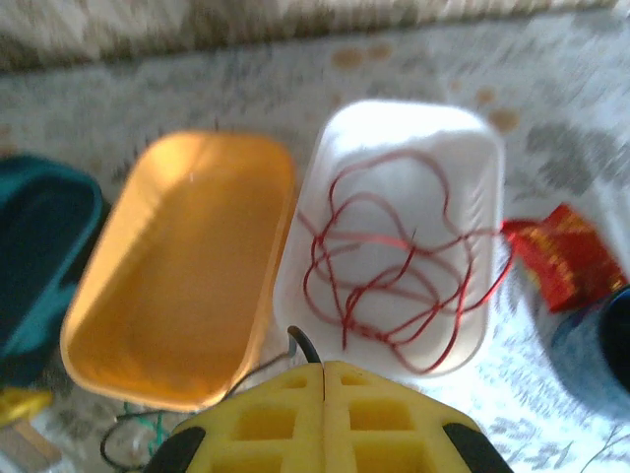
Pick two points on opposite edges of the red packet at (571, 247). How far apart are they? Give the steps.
Actual size ≈ 6.5 cm
Edge pixels: (530, 275), (597, 231)
Size in the image = √((597 − 530)² + (275 − 231)²) = 80 px
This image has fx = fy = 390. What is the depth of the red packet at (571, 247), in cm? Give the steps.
Depth = focal length × actual size / size in the image = 390 × 6.5 / 80 = 31.7 cm
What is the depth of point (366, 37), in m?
0.496
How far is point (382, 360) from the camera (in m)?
0.328
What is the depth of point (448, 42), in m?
0.475
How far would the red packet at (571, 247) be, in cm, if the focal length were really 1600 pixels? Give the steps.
Depth = focal length × actual size / size in the image = 1600 × 6.5 / 80 = 130.0 cm
